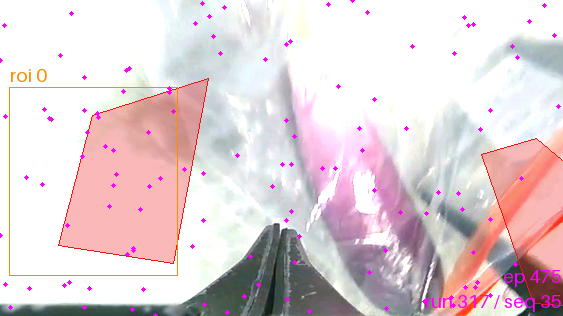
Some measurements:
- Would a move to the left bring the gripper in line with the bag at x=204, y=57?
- Yep
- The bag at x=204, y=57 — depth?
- Approx. 17.5 centimeters
